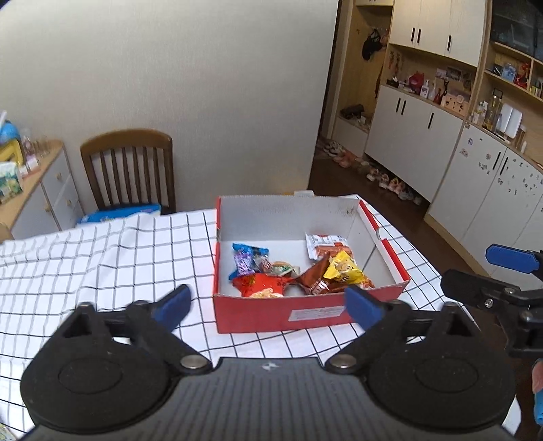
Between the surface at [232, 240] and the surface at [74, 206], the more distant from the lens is the surface at [74, 206].
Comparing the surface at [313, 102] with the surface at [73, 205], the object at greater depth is the surface at [313, 102].
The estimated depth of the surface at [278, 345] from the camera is 34.3 centimetres.
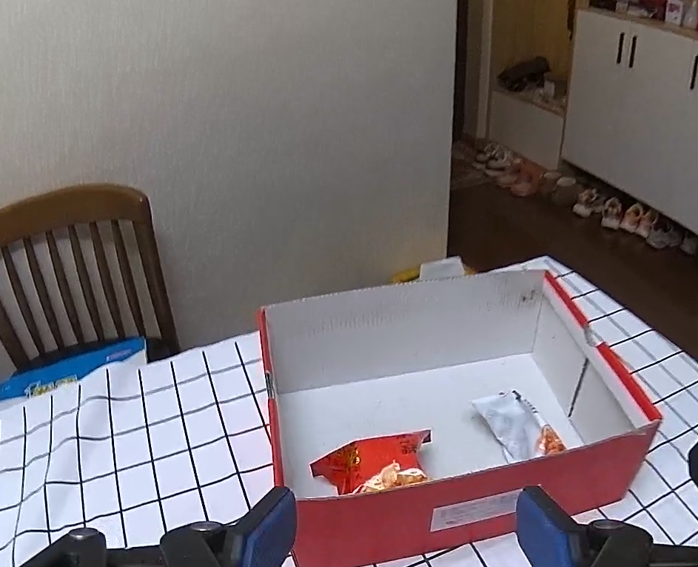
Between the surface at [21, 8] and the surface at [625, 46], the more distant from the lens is the surface at [625, 46].
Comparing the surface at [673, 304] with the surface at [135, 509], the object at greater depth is the surface at [673, 304].
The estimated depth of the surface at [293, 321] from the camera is 48.7 centimetres.
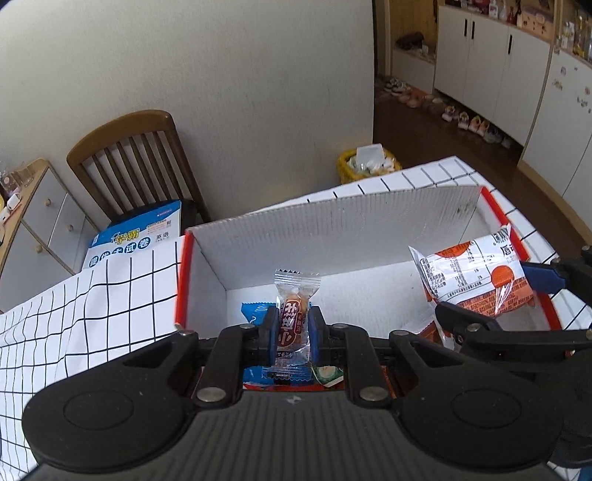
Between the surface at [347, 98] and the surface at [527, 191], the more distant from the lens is the surface at [527, 191].
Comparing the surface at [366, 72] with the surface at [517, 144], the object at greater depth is the surface at [517, 144].
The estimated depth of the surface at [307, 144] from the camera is 106.3 centimetres.
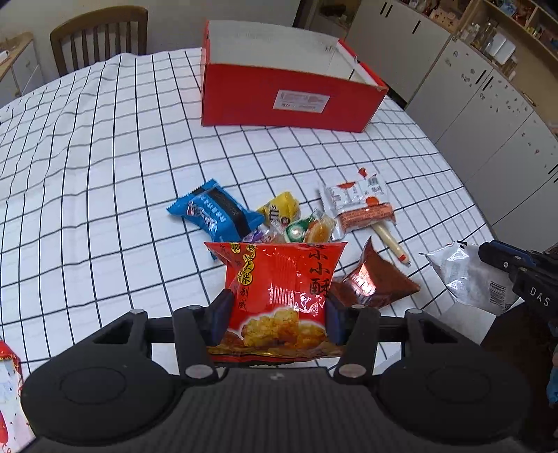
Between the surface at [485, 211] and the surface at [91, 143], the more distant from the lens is the surface at [485, 211].
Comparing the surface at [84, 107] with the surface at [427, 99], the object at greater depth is the surface at [427, 99].
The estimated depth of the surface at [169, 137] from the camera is 32.5 centimetres.
